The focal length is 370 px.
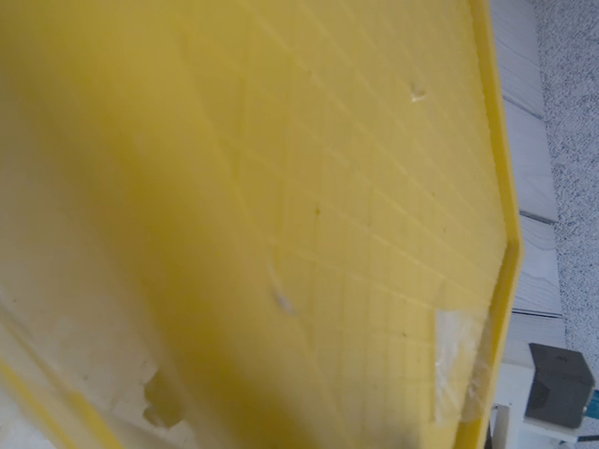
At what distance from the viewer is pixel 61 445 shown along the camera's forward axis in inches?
7.73

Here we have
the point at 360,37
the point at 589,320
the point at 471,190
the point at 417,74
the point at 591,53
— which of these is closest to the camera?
the point at 360,37

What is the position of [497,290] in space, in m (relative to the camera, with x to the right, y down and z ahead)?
(0.067, 0.022, 0.140)

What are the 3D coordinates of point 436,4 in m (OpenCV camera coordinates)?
(0.035, -0.055, 0.114)

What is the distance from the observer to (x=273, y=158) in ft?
0.206

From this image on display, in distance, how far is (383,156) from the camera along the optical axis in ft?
0.240

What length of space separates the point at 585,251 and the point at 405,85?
0.576 m

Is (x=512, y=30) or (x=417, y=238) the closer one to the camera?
(x=417, y=238)

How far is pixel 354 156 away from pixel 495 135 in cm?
11.4

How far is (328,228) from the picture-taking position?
0.074 meters

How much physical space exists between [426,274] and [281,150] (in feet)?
0.148

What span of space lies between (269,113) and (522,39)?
22.09 inches

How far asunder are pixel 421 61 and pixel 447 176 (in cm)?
2.8

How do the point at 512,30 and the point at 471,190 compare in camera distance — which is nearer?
the point at 471,190

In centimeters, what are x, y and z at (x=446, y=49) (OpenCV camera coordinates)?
(3.9, -4.5, 11.7)

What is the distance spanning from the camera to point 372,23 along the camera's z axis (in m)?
0.075

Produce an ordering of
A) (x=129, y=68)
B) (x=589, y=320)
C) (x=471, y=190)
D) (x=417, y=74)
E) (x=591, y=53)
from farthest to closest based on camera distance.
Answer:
(x=589, y=320) > (x=591, y=53) > (x=471, y=190) > (x=417, y=74) > (x=129, y=68)

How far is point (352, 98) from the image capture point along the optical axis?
6.6 cm

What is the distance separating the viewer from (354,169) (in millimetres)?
64

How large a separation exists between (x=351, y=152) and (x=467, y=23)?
100mm

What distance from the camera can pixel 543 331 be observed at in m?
0.587

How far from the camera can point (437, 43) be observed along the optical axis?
0.110 metres

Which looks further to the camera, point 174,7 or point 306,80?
point 306,80
